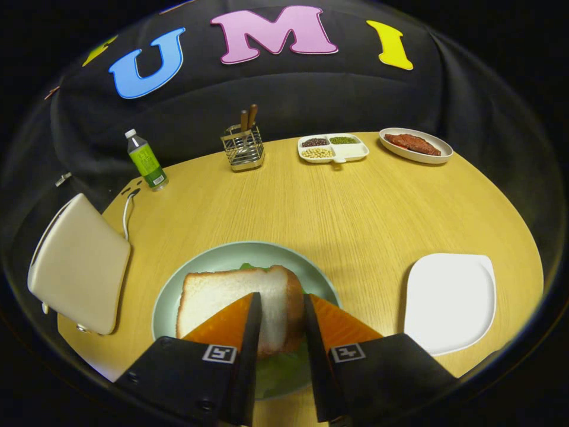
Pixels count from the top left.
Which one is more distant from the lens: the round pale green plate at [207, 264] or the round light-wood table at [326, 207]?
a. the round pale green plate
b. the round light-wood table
b
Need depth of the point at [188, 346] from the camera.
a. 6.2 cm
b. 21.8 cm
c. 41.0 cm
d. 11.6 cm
a
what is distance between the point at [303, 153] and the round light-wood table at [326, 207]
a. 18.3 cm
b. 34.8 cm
a
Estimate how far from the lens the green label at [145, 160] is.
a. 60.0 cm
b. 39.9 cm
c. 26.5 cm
b
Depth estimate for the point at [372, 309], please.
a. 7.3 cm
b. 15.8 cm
b
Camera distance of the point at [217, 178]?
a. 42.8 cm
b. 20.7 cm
a
